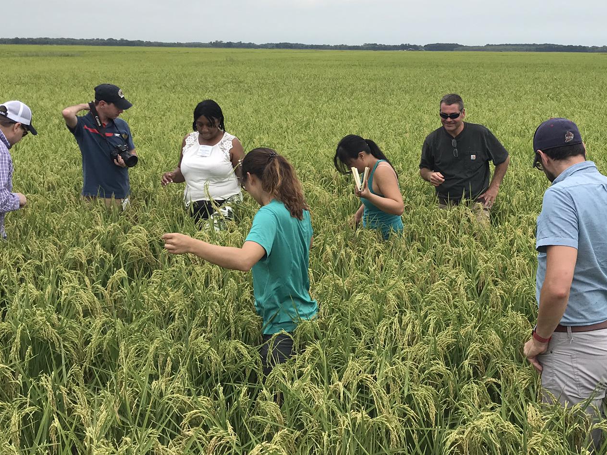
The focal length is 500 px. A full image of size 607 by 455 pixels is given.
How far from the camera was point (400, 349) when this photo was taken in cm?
286

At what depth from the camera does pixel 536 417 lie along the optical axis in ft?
7.12

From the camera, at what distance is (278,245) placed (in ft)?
8.76

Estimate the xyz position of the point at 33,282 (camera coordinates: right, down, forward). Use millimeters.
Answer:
(-1993, 405, 3696)

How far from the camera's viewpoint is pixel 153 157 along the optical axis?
336 inches

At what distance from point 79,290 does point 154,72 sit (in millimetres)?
35115

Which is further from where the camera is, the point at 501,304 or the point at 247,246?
the point at 501,304

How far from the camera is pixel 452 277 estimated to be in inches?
148

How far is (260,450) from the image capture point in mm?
2060

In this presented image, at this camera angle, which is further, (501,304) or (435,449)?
(501,304)

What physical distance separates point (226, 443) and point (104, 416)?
0.58 metres

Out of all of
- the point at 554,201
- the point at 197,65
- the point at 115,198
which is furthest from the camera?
the point at 197,65

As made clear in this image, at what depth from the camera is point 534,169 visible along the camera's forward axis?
25.5 ft

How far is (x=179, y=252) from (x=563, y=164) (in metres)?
1.84

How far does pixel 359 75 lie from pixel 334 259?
32638 millimetres

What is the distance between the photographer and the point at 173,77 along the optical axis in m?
31.2

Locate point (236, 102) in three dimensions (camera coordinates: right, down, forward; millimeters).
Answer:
(-2439, -4570, 18281)

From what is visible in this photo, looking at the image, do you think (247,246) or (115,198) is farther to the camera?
(115,198)

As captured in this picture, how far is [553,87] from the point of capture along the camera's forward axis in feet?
83.8

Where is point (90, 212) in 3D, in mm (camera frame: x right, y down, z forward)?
(-2219, -154, 5213)

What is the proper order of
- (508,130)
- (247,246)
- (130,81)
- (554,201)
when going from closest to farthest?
(554,201) < (247,246) < (508,130) < (130,81)

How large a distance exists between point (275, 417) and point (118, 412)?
30.9 inches

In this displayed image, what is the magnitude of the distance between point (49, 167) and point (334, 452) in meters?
7.19
